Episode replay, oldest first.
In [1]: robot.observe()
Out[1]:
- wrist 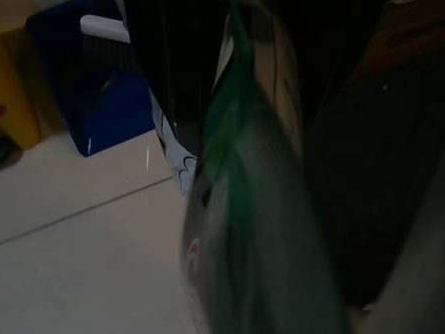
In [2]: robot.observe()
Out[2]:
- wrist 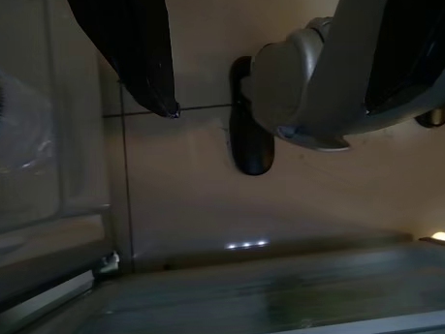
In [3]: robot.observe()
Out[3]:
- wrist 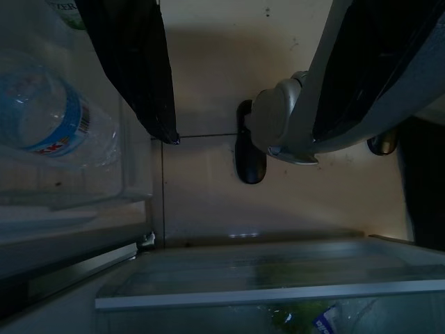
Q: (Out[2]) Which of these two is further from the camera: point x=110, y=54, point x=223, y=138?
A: point x=223, y=138
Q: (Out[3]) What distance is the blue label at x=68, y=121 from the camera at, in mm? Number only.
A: 178
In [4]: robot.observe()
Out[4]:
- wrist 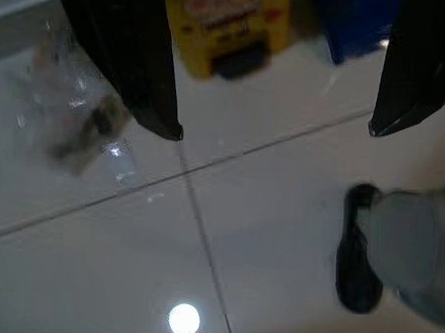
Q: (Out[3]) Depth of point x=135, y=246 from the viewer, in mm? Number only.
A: 547
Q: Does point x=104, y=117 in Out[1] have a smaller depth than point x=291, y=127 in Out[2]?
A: no
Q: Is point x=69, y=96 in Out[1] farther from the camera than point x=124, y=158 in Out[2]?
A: yes
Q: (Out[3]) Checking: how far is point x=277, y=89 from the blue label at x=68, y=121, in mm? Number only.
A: 260
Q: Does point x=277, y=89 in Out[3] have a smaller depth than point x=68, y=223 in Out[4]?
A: yes
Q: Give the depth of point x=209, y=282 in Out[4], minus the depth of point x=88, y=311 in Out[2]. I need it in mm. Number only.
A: 215
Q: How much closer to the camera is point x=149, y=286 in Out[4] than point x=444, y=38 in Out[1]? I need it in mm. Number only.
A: 204
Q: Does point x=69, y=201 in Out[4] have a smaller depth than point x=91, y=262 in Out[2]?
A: no
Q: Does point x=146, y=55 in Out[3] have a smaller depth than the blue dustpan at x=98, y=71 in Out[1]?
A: yes
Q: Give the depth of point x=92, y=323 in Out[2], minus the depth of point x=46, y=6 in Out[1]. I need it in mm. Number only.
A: -404
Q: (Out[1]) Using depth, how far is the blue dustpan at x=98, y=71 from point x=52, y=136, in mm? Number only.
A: 169
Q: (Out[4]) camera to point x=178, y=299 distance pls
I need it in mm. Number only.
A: 621
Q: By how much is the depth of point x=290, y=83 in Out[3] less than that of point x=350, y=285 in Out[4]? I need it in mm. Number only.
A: 239
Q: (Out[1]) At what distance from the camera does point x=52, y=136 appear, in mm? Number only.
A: 741
